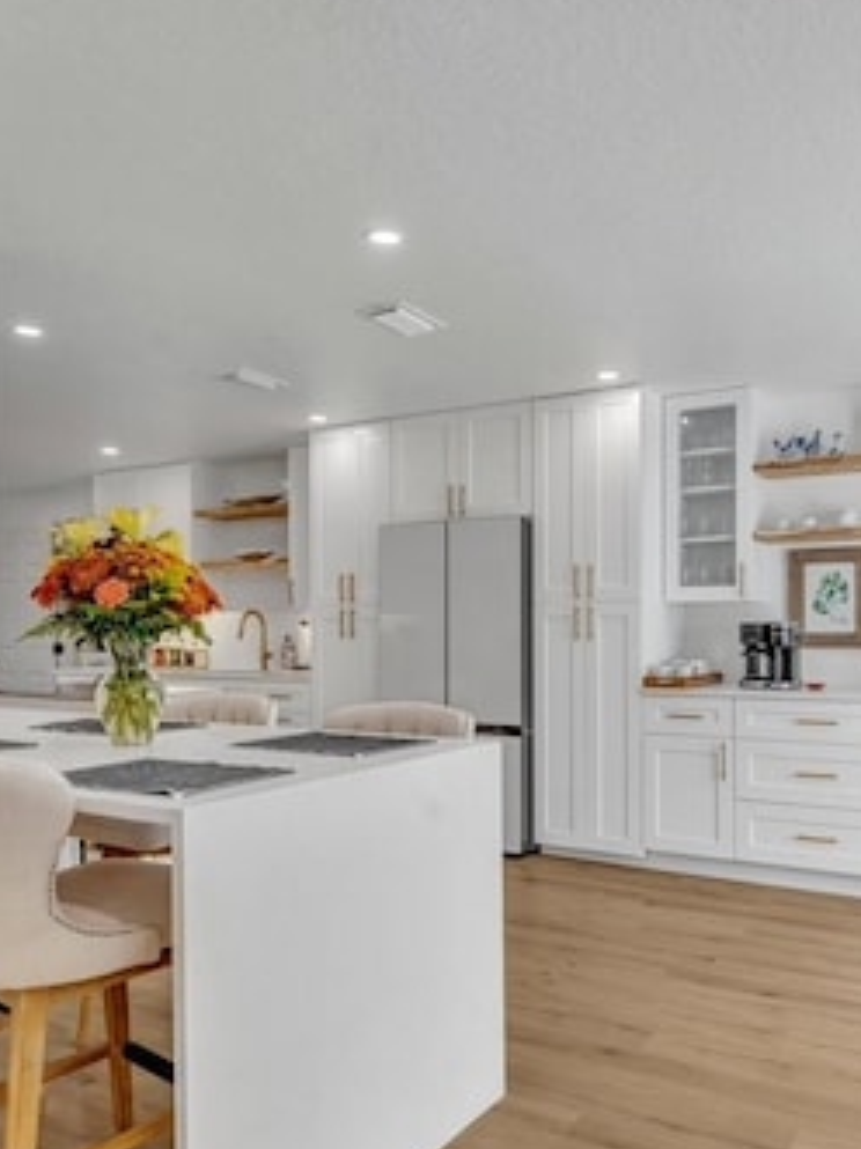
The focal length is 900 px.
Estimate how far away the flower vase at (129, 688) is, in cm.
233.6
